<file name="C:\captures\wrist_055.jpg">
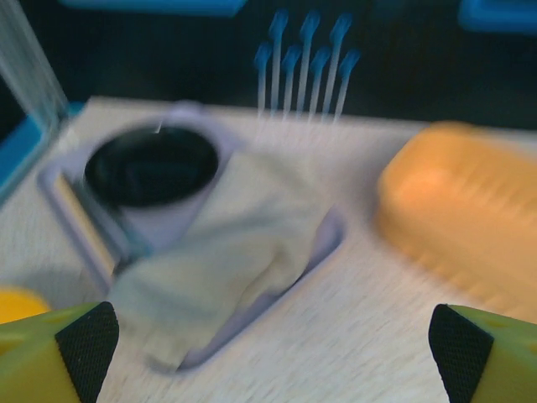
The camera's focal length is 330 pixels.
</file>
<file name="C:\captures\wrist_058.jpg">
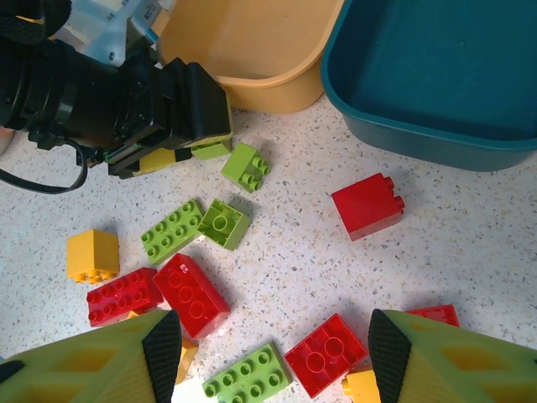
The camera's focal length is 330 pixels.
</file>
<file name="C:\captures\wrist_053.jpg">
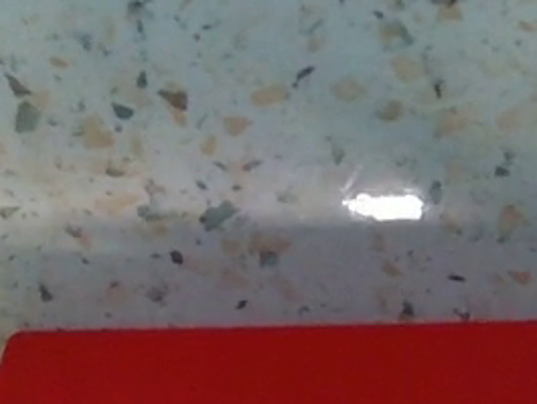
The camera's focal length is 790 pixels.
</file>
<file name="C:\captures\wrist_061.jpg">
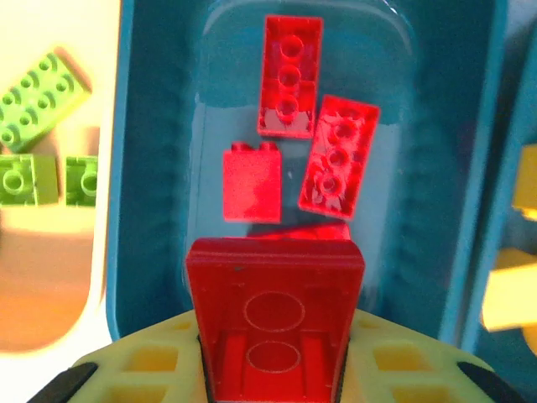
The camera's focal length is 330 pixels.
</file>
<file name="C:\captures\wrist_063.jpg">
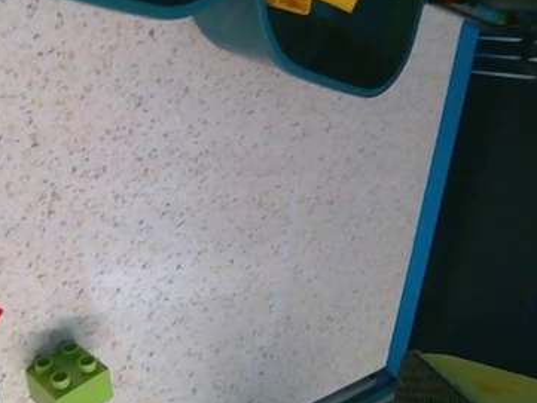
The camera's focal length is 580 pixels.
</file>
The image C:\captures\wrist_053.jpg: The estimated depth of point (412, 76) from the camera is 6.9 cm.
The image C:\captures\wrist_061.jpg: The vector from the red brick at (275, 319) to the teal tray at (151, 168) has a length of 13.0 cm.
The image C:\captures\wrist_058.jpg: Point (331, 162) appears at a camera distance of 27.9 cm.
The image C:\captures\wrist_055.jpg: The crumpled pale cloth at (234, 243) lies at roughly 26.6 cm from the camera.
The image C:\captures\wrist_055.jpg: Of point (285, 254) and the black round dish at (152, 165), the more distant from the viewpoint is the black round dish at (152, 165).
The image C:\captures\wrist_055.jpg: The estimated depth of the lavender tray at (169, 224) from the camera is 33.4 cm.
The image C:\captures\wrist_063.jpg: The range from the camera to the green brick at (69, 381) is 27.8 cm.
